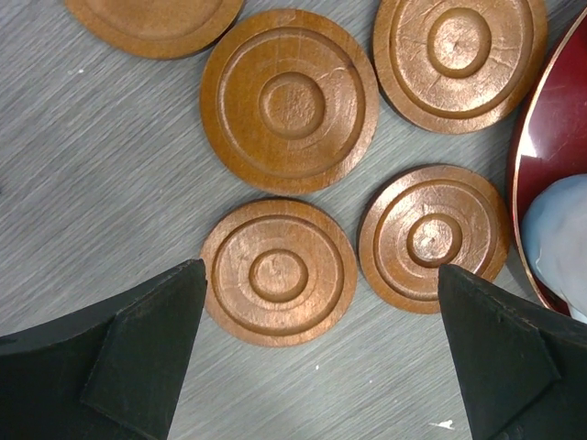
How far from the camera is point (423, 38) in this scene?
0.233 metres

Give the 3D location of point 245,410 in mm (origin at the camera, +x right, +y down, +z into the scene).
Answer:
(-38, 151, 317)

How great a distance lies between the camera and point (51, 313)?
29.1cm

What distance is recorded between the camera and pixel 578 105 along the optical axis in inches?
9.78

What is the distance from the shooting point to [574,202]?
8.83 inches

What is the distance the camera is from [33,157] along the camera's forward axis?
10.24 inches

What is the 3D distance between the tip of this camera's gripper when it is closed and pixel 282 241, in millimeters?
122

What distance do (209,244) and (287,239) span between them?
0.169 feet

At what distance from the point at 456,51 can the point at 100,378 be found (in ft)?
0.818

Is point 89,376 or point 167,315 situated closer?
point 89,376

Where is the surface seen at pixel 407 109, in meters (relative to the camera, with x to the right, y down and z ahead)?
(0.072, -0.069, 0.243)

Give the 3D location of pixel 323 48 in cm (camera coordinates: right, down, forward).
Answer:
(1.8, -10.2, 23.5)

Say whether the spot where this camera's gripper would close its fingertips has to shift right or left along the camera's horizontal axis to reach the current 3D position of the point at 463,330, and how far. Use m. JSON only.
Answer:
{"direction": "right", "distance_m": 0.042}

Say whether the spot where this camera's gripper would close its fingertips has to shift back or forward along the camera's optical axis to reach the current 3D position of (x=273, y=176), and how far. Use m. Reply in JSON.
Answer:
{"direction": "forward", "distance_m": 0.106}

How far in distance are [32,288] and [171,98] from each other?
163mm

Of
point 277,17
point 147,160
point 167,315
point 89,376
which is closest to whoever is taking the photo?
point 89,376

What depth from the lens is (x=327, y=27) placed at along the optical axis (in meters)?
0.230

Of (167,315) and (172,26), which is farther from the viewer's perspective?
(172,26)

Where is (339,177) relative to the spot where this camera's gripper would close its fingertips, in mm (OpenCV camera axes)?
(20, -46, 106)

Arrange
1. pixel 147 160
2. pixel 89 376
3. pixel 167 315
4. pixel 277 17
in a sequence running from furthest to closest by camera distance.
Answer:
pixel 147 160
pixel 277 17
pixel 167 315
pixel 89 376

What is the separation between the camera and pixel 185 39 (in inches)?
9.14

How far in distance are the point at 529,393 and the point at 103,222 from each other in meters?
0.263

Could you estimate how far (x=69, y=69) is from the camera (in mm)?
246

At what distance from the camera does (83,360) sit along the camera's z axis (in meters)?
0.079

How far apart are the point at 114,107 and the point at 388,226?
19.0cm

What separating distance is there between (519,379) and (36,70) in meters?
0.287

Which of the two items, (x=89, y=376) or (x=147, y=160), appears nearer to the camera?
(x=89, y=376)
